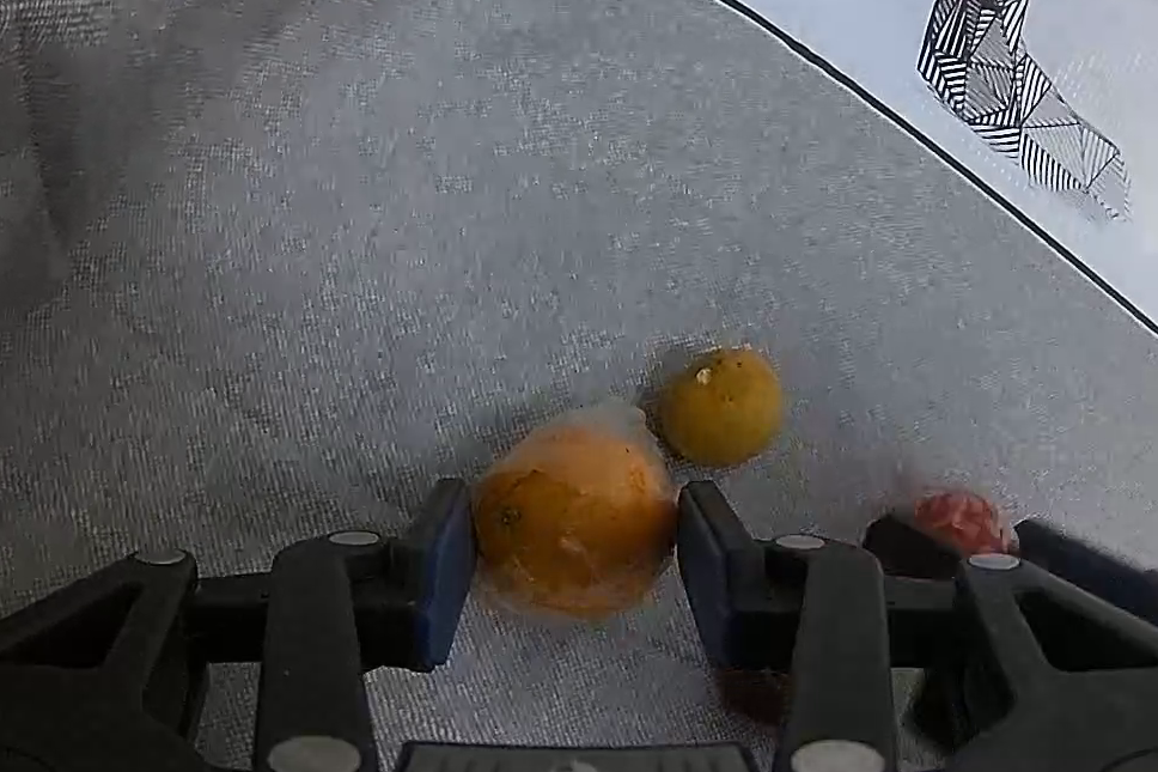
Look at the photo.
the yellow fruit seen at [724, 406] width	2.9 cm
